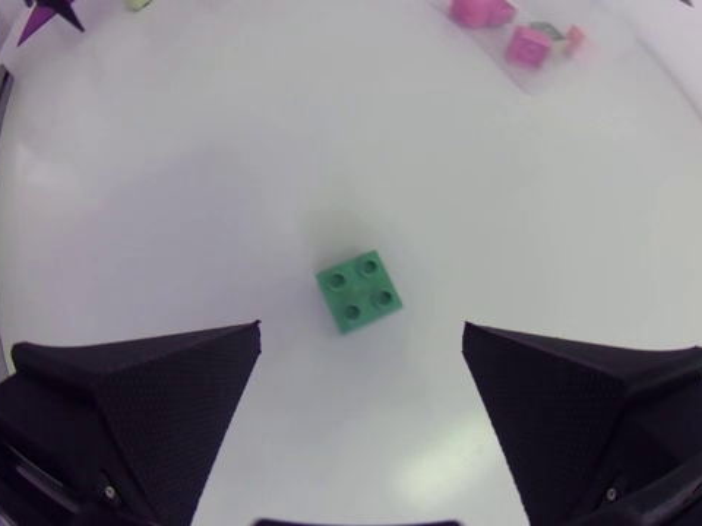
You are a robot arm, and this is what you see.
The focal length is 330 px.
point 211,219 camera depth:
17.8 cm
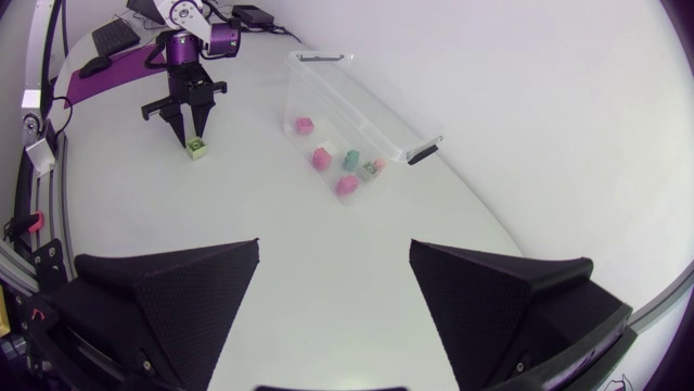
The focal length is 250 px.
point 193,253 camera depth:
7.3 cm
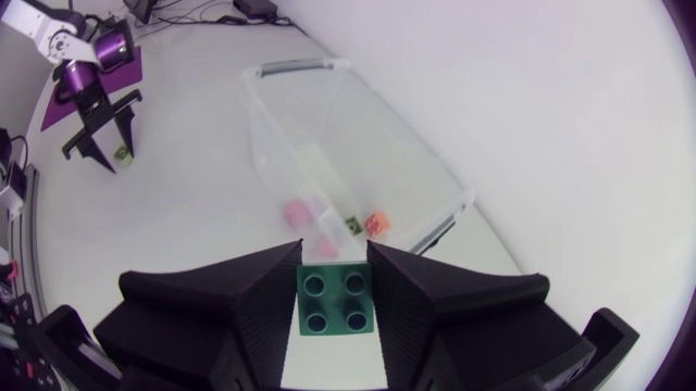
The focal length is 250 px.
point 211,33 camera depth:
61.8 cm
